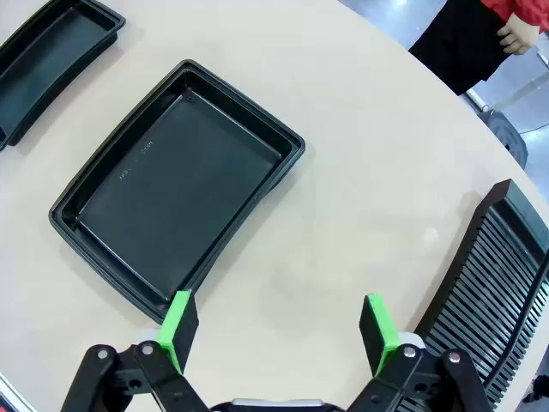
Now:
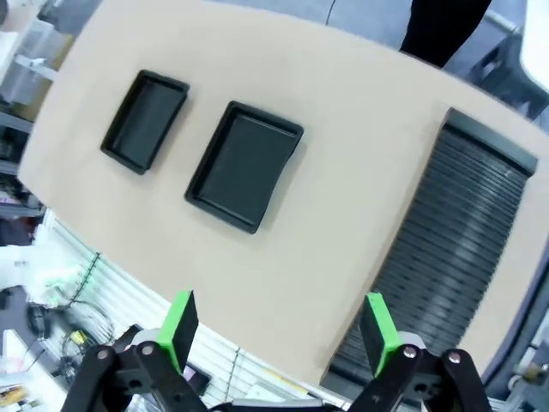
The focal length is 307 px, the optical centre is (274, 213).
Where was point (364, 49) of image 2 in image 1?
[404, 62]
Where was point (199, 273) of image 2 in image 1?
[62, 352]
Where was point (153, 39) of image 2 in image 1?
out of view
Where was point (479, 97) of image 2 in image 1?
[519, 172]
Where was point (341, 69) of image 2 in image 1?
[370, 75]
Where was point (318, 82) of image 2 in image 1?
[333, 81]
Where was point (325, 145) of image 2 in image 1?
[327, 183]
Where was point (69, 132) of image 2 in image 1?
out of view
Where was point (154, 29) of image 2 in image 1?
out of view
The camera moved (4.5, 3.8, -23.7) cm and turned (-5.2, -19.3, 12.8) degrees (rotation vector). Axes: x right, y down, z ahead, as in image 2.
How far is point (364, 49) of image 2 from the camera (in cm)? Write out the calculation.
Match in image 1: (404, 62)
Lens distortion: too large to triangulate
Depth by eye: about 47.9 cm
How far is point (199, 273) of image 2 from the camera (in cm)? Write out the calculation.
Match in image 1: (62, 352)
Lens distortion: too large to triangulate
Depth by eye: about 52.2 cm
